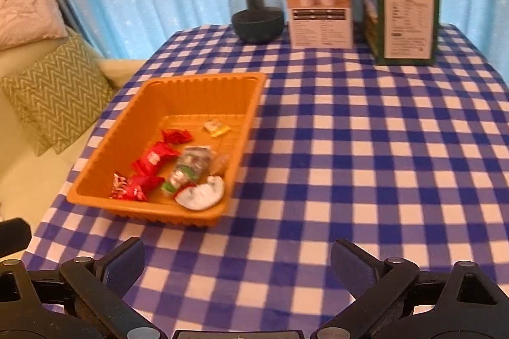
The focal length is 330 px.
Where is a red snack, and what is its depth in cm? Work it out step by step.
Location: (170, 135)
Edge pixels: (162, 136), (192, 136)
Apparent size = 192 - 162 = 30 px
Real size: about 4.7 cm
Depth = focal length * real size / apparent size = 330 * 4.7 / 30 = 51.7 cm
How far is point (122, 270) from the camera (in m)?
0.10
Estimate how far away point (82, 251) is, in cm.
38.6
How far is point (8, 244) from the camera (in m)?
0.14
